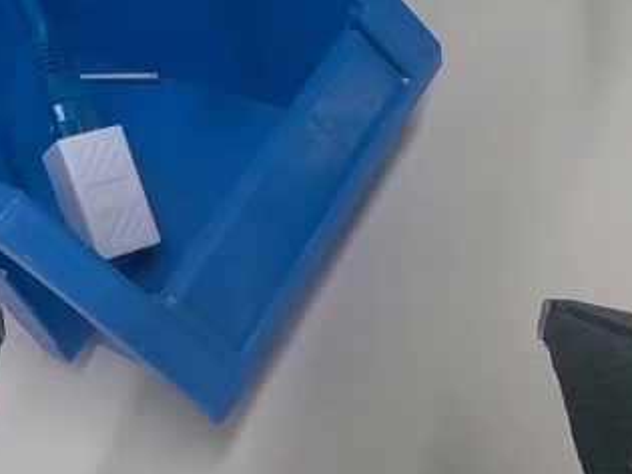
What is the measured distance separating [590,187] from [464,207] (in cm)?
3.4

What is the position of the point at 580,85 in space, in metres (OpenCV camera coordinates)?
(0.080, -0.046, 0.254)

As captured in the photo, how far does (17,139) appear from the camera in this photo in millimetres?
263

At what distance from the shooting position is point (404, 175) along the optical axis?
24.2 cm

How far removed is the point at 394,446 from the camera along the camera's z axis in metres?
0.191

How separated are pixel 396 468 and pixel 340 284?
55 mm

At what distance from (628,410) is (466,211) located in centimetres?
14.7

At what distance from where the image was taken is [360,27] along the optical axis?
0.206 m

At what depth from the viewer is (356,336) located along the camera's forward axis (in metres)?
0.211

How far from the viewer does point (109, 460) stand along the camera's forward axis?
0.654ft

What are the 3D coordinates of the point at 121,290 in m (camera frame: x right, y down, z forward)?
(-0.039, 0.011, 0.155)

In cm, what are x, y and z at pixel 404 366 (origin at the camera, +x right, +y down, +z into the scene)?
(2.2, 3.3, 20.4)

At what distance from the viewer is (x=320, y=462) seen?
0.191 metres

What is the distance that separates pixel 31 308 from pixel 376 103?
10.2 cm

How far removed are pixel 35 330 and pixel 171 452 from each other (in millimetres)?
52

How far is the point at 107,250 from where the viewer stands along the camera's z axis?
0.699 feet

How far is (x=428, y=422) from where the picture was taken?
0.635 feet
